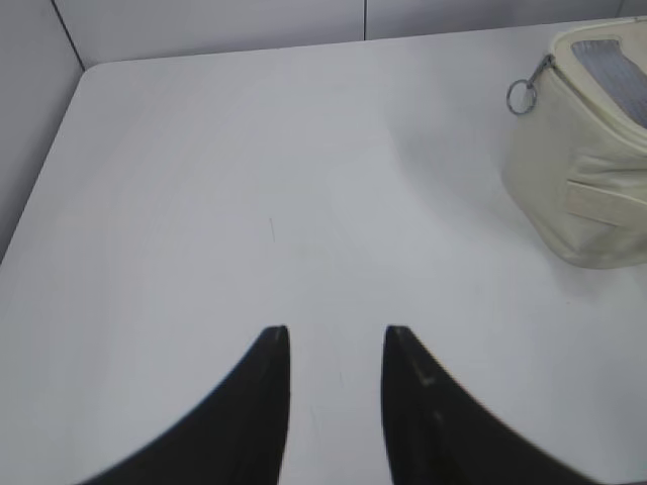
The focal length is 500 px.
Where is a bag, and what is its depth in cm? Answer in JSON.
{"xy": [586, 173], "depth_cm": 35.7}
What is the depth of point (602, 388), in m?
0.355
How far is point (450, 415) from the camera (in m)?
0.079
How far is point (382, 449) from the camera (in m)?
0.332
